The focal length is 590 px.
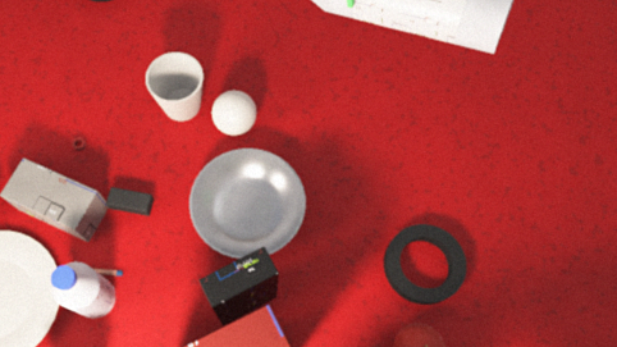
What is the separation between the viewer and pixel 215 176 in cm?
90.2

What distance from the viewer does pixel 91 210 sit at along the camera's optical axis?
836 mm

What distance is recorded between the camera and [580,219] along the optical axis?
3.079ft

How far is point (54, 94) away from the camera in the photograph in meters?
0.96

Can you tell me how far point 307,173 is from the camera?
937 mm

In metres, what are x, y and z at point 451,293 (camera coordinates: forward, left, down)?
(0.858, -0.202, 0.172)

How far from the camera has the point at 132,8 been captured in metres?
1.03

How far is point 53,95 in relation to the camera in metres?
0.96

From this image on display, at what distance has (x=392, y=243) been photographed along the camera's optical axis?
0.88 m

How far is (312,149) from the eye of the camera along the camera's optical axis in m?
0.95
